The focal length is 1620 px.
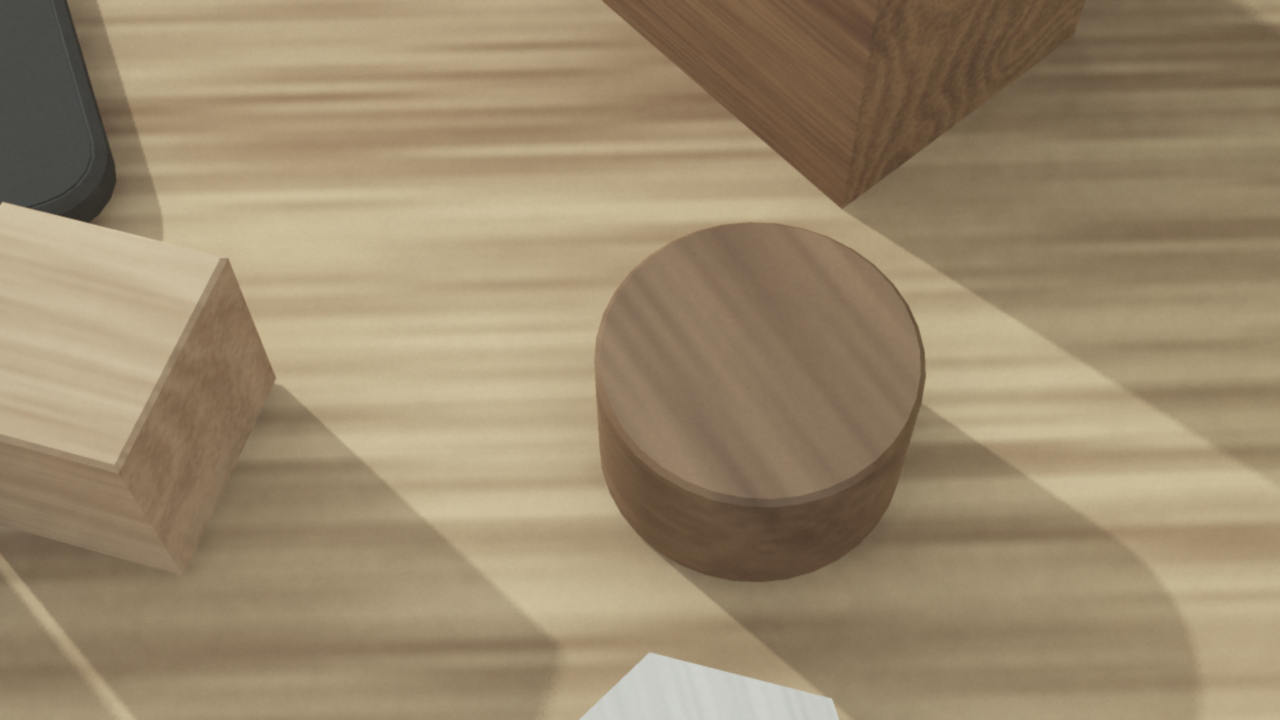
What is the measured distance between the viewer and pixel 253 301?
243 mm

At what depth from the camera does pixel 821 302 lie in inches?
8.38

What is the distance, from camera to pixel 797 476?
200 mm

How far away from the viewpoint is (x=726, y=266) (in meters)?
0.22

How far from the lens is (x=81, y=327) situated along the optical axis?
0.666ft

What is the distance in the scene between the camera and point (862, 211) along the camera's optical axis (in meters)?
0.25

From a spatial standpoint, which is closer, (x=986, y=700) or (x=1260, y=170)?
(x=986, y=700)

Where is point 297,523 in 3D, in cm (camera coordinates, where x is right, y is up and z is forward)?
(-4.8, -2.3, 22.5)

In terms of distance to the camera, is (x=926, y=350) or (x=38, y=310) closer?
(x=38, y=310)

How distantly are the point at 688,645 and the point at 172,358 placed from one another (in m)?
0.08

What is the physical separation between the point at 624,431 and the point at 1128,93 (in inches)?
4.48

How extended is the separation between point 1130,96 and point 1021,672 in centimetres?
10.2

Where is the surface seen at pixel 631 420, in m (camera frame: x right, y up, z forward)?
(-0.001, -0.008, 0.204)

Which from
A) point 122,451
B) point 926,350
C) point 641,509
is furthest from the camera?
point 926,350

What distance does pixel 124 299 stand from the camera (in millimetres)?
205

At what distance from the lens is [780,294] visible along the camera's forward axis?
0.21 m

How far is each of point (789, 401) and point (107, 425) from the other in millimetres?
84
